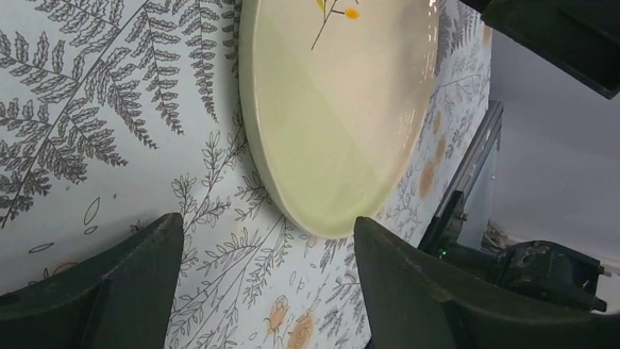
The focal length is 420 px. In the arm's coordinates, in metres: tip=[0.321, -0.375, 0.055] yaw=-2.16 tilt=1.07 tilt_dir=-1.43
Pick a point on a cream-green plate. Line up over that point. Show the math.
Cream-green plate: at (339, 27)
Spot straight below the gripper: (198, 205)
Offset right in the image ≈ 0.091 m
Offset up in the image ≈ 0.075 m
Image right, in the arm's axes = (cos(yaw), sin(yaw)) = (cos(-2.16), sin(-2.16)) = (-0.556, -0.831)
Image up, in the arm's axes = (-sin(yaw), cos(yaw)) = (0.831, -0.556)
Move = offset right × image right + offset up × image up = 0.091 × (-0.556, -0.831) + 0.075 × (0.831, -0.556) = (0.012, -0.117) m
New position = tip + move = (0.321, -0.375) + (0.012, -0.117) = (0.333, -0.492) m
Length of the move = √(0.012² + (-0.117)²) = 0.118 m
Already lined up (within 0.02 m)? 0.118 ≥ 0.02, so no
